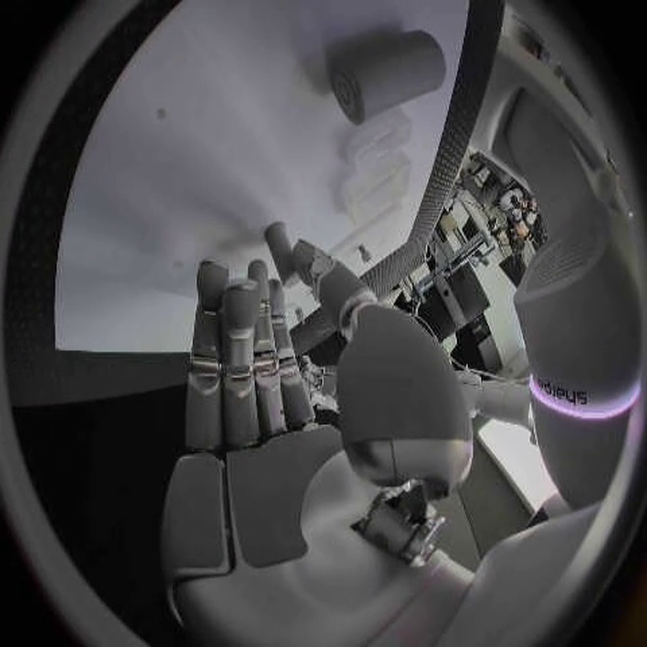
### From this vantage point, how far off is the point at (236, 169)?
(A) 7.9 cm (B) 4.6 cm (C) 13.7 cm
(A) 7.9 cm

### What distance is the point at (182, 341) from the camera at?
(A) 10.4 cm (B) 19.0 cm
(B) 19.0 cm

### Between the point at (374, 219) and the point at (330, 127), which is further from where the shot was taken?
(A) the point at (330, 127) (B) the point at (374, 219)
(B) the point at (374, 219)

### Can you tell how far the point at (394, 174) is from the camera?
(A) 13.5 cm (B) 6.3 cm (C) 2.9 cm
(A) 13.5 cm

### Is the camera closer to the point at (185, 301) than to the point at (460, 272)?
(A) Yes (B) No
(A) Yes

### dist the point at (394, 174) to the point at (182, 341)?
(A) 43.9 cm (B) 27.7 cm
(B) 27.7 cm

